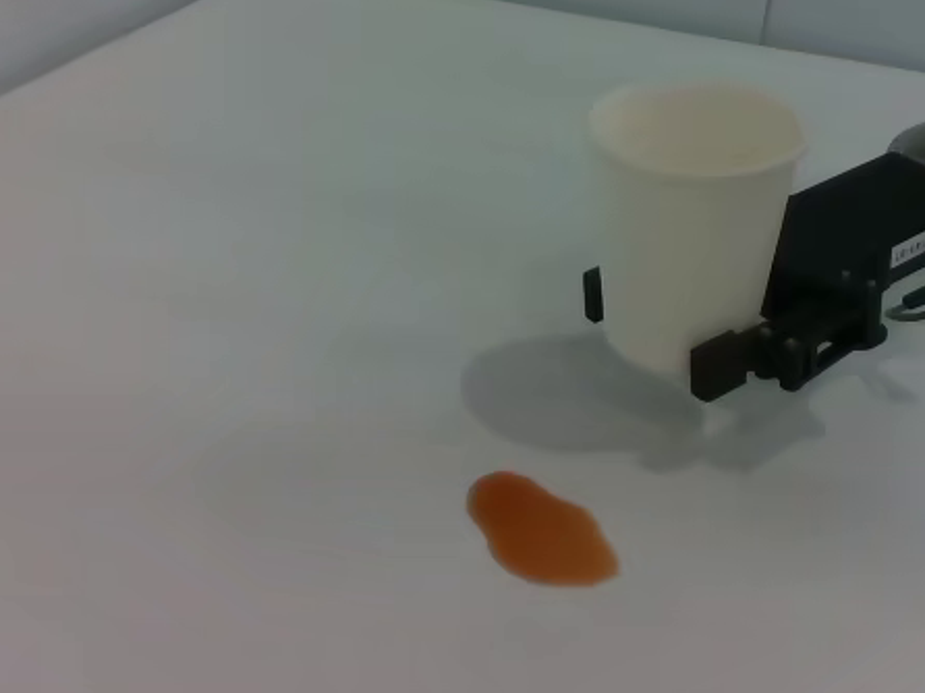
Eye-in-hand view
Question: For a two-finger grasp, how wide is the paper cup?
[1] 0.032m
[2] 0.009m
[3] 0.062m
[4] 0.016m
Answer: [3]

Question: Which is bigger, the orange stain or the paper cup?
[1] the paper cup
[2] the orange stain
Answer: [1]

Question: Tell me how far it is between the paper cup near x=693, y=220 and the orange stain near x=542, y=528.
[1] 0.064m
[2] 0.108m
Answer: [2]

